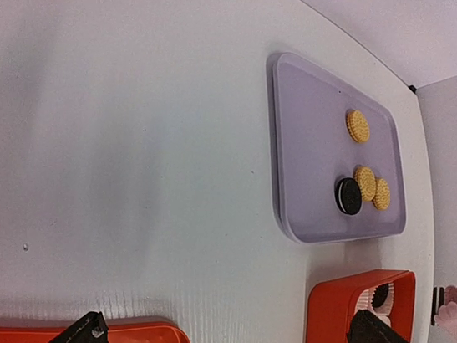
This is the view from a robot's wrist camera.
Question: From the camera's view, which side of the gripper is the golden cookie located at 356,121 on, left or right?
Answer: Right.

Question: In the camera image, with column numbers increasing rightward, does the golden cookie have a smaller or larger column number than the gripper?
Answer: Larger.

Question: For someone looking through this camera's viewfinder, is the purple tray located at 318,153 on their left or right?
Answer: Right.

